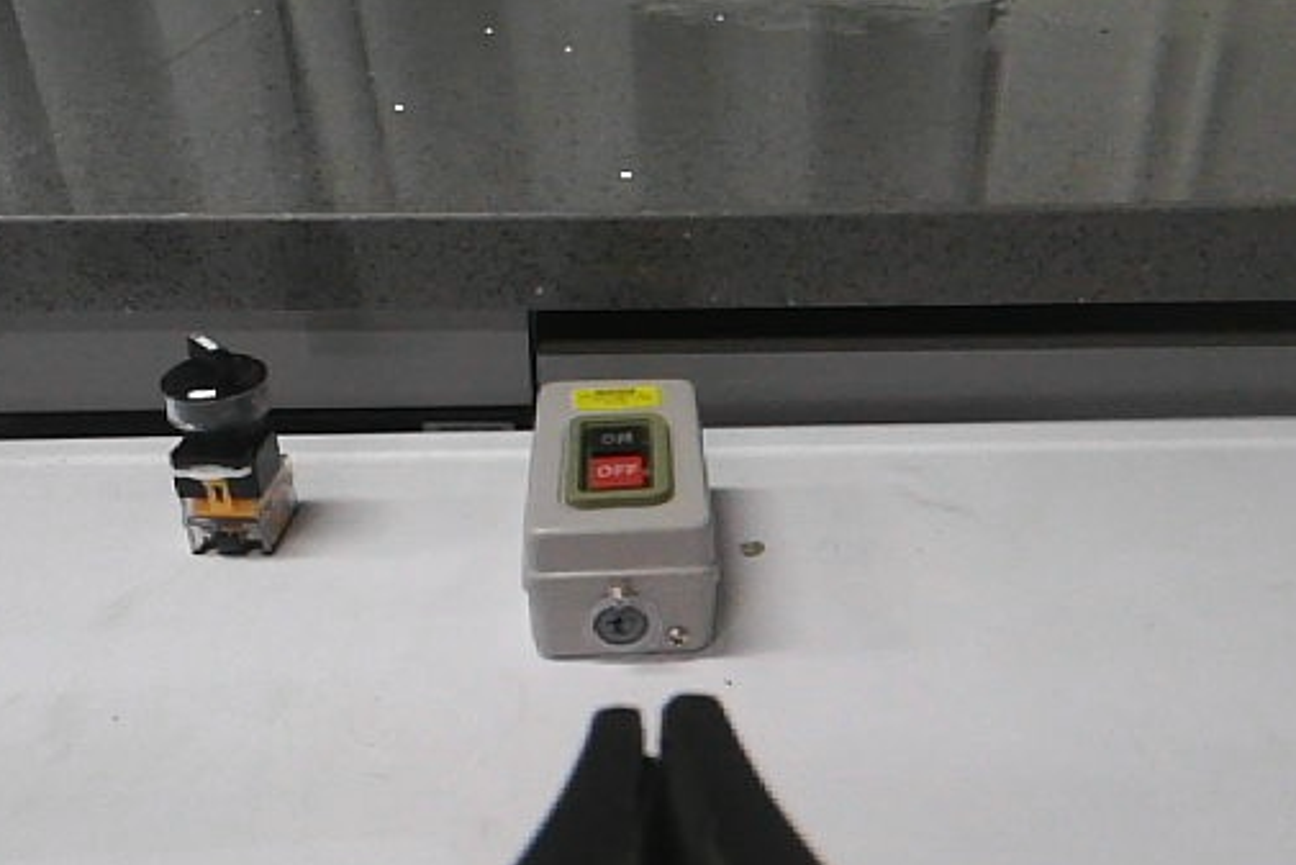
1. Please check if the grey switch box's width goes beyond 80 mm. Format: JSON
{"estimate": false}
2. From this vantage point, how far off is the grey switch box? In mm, please. Format: JSON
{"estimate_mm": 376}
